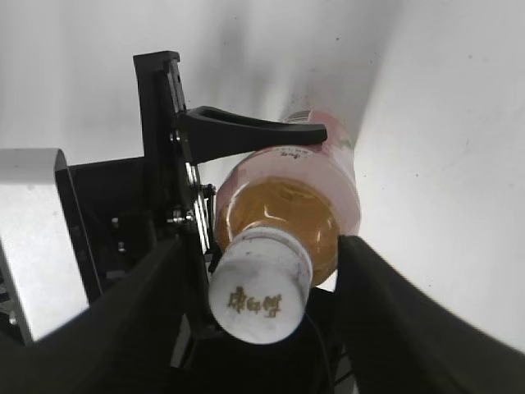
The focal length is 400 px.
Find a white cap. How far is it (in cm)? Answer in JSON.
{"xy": [261, 279], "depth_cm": 11.0}
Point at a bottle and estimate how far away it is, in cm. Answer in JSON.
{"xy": [287, 201], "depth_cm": 14.3}
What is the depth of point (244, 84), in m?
0.32
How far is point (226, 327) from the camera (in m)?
0.12
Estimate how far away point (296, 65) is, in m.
0.31
